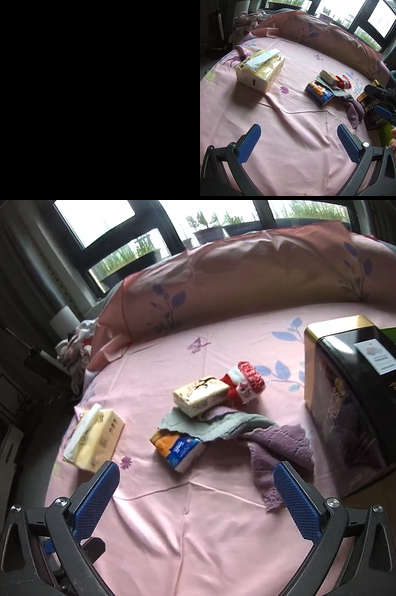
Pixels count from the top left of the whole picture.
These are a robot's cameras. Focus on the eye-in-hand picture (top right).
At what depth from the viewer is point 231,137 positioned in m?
0.131

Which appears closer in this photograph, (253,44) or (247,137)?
(247,137)

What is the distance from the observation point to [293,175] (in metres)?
0.125

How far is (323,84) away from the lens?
0.261 m

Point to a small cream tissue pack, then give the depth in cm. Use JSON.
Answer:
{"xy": [328, 77], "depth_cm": 27.6}

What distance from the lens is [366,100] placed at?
0.918 feet

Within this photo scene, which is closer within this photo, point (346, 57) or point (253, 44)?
point (253, 44)

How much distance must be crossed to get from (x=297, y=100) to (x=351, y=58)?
53.5 centimetres

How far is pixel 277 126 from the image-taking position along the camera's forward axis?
0.180m

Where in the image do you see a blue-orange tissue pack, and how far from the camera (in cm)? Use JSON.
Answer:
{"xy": [320, 93], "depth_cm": 24.3}

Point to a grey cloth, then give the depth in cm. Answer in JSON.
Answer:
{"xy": [339, 91], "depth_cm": 28.8}

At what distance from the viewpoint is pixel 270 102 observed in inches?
8.15

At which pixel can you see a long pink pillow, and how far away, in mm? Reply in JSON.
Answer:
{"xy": [330, 38], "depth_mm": 462}

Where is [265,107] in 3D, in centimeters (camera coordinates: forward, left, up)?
(19.6, 7.3, -2.2)

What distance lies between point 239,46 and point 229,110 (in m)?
0.277

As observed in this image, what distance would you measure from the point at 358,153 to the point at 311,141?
0.437ft

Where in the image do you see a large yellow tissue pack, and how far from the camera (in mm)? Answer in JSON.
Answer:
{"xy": [260, 71], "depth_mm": 183}

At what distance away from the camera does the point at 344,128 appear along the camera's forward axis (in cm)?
9.3

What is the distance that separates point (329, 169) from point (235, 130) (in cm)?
21.0

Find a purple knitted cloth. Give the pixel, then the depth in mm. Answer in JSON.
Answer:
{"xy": [355, 111], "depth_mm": 253}

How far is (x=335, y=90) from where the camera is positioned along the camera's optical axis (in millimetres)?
289

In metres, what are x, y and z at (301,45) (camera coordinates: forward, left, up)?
(0.456, -0.017, 0.295)

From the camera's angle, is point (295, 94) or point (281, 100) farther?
point (295, 94)
